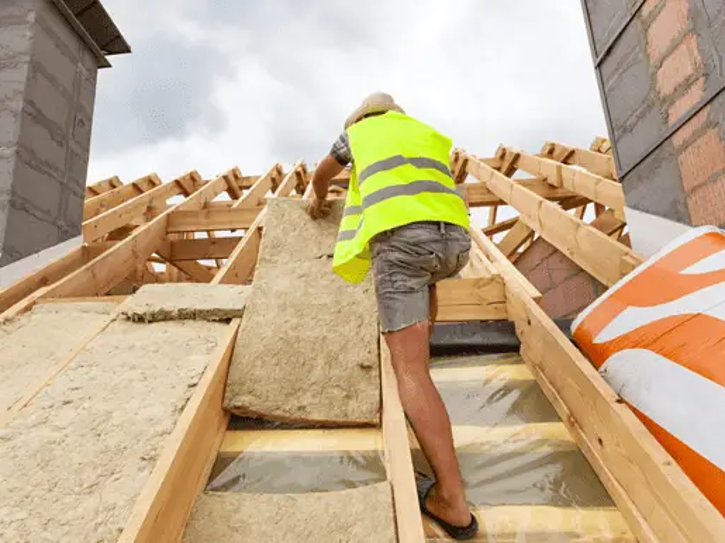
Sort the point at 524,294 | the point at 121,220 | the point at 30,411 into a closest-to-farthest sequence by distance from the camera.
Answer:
1. the point at 30,411
2. the point at 524,294
3. the point at 121,220

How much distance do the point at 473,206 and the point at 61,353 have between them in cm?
450

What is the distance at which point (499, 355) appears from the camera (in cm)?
246

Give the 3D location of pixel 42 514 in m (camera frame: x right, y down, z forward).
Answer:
(-0.83, 0.63, 1.09)

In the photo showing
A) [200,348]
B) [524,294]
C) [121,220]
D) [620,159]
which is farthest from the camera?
[121,220]

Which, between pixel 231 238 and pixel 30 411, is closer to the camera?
pixel 30 411

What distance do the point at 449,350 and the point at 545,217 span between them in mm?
1506

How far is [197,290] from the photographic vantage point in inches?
88.9

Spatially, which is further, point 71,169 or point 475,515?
point 71,169

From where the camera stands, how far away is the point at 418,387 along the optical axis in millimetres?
1616

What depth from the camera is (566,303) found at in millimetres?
6941

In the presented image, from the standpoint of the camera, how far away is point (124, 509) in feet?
3.64

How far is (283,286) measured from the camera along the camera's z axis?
7.27 ft

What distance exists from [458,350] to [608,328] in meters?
0.73

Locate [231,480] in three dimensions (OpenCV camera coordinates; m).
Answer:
(-0.46, 0.73, 1.55)

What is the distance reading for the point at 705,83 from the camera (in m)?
2.20

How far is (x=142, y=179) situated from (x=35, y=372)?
5297 mm

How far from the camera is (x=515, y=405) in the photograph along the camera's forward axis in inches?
81.5

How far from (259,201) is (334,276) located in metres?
3.65

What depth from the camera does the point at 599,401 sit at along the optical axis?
168cm

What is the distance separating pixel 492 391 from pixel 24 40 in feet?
12.5

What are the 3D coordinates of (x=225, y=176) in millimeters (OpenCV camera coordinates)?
(-1992, -1378, 6448)

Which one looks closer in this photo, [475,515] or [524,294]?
[475,515]
